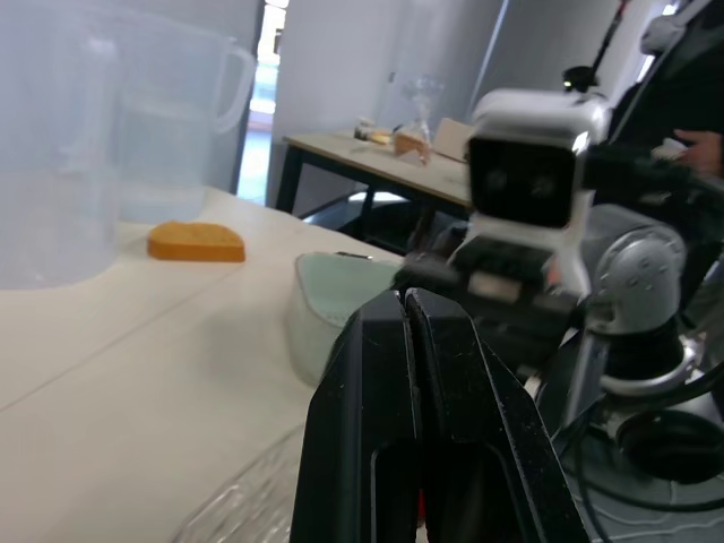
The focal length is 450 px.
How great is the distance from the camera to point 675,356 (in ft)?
0.906

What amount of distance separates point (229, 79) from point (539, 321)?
2.089 feet

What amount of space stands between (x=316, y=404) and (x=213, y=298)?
1.493 feet

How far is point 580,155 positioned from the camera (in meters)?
0.145

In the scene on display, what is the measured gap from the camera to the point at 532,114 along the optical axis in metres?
0.150

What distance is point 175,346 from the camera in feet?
1.316

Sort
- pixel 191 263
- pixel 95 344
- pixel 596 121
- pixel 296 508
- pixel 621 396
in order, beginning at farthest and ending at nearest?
pixel 191 263 → pixel 95 344 → pixel 621 396 → pixel 596 121 → pixel 296 508

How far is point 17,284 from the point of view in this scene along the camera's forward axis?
41.6 centimetres

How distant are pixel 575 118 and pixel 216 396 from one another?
12.75 inches

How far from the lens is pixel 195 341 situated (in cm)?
41.6

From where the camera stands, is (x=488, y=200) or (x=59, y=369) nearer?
(x=488, y=200)

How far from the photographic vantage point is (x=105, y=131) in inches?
15.72

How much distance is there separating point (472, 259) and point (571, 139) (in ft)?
0.181

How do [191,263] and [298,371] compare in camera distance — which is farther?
[191,263]

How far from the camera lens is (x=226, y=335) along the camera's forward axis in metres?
0.435

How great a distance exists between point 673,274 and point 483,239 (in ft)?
0.480

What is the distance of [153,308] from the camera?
44.7 centimetres

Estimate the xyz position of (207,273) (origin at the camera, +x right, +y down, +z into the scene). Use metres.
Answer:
(-0.185, 0.003, 0.535)

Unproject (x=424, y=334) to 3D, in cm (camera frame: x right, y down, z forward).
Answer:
(1.0, 1.0, 7.0)

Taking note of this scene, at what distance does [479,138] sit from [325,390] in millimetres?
122

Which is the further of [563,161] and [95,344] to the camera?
[95,344]

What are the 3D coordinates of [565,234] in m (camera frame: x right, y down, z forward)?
(0.076, -0.013, 0.166)

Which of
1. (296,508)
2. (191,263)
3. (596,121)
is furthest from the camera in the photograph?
(191,263)
